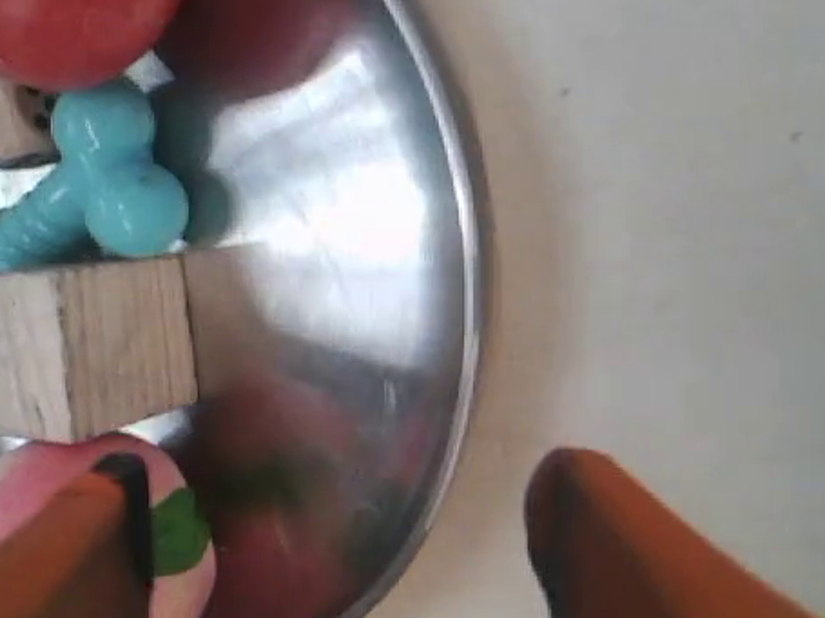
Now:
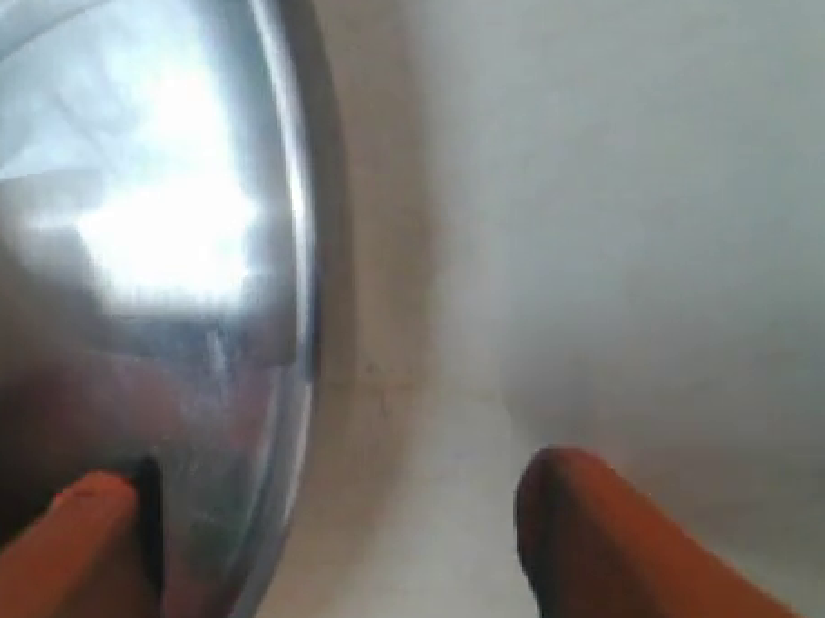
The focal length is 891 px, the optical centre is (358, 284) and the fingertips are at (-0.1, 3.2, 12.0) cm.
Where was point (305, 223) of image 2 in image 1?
[473, 312]
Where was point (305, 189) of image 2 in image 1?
[476, 288]
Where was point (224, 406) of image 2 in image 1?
[392, 433]
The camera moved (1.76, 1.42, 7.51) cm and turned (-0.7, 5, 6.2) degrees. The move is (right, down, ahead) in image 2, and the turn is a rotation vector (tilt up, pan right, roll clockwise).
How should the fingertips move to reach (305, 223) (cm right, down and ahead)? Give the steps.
Match in image 1: (473, 312)
Lens distortion: small
Corrected for the turn = (473, 312) rotated by (0.7, -5, -6.2) degrees = (397, 293)
Disparity in x = 397 − 305 = 92 px
Pixels from centre = 397 − 358 = 39 px
Depth = (focal length × move right − pixels from centre × move ahead) / disparity = (891 × 1.76 − 39 × 7.51) / 92 = (1568.16 − 292.89) / 92 = 1275.27 / 92 = 13.9 cm
Right of the camera = (x − centre x) × depth / focal length = (305 − 358) × 13.9 / 891 = -0.8 cm
Down from the camera = (y − centre y) × depth / focal length = (223 − 284) × 13.9 / 891 = -1.0 cm
From the fingertips = (right, down, depth) − fingertips = (-0.8, -1.0, 13.9) − (-0.1, 3.2, 12.0) = (-0.7, -4.2, 1.9) cm
Between the fingers? no
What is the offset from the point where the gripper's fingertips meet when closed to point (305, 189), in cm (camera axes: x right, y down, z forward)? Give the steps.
Match in image 1: (476, 288)
Lens distortion: small
Corrected for the turn = (476, 288) rotated by (0.7, -5, -6.2) degrees = (397, 269)
Disparity in x = 397 − 305 = 92 px
Pixels from centre = 397 − 358 = 39 px
Depth = (focal length × move right − pixels from centre × move ahead) / disparity = (891 × 1.76 − 39 × 7.51) / 92 = (1568.16 − 292.89) / 92 = 1275.27 / 92 = 13.9 cm
Right of the camera = (x − centre x) × depth / focal length = (305 − 358) × 13.9 / 891 = -0.8 cm
Down from the camera = (y − centre y) × depth / focal length = (189 − 284) × 13.9 / 891 = -1.5 cm
From the fingertips = (right, down, depth) − fingertips = (-0.8, -1.5, 13.9) − (-0.1, 3.2, 12.0) = (-0.7, -4.7, 1.9) cm
Between the fingers? no
